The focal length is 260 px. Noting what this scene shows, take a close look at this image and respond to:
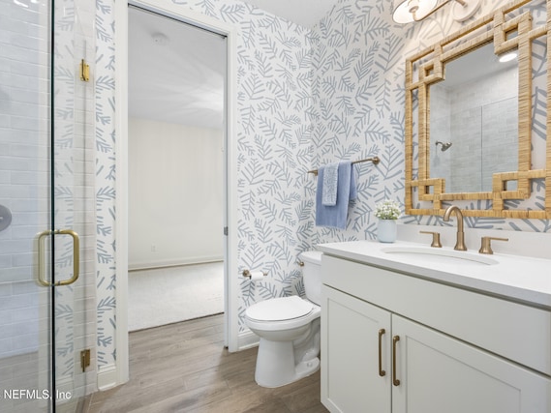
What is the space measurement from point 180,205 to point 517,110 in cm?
436

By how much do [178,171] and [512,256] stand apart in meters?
4.39

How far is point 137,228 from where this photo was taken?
4201 mm

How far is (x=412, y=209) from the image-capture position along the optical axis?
1.42 m

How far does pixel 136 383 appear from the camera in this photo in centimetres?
154

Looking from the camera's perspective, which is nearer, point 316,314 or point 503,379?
point 503,379

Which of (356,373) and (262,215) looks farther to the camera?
(262,215)

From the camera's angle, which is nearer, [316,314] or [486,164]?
[486,164]

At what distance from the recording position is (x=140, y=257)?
4.19 meters

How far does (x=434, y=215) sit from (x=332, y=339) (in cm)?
80

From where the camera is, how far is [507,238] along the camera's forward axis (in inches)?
41.2

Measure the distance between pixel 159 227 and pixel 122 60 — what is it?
3.24m

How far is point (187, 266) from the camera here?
4445 millimetres

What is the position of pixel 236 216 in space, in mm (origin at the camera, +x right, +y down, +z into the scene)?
(-283, 70, 1883)

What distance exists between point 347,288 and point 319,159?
4.09ft

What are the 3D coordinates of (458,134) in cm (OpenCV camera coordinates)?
(89, -35, 126)

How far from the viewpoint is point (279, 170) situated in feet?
6.82

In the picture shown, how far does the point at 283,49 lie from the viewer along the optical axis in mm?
2104

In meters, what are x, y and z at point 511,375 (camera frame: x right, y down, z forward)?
(0.59, 0.42, 0.65)

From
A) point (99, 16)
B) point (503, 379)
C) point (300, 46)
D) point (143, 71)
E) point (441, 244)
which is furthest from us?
point (143, 71)

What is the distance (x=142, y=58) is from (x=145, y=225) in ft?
8.51

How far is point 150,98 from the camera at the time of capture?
3.44 m

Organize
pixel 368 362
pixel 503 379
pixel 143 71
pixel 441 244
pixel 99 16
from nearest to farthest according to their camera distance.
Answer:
pixel 503 379
pixel 368 362
pixel 441 244
pixel 99 16
pixel 143 71
